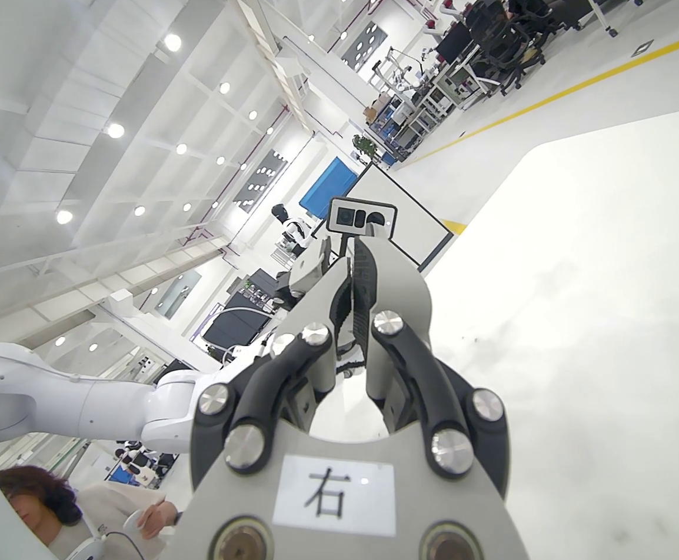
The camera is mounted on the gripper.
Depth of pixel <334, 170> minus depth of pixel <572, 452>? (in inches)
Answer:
74.0in
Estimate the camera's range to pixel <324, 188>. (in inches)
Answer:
82.7in
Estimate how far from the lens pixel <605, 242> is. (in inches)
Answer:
10.5in
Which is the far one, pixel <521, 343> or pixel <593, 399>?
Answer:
pixel <521, 343>
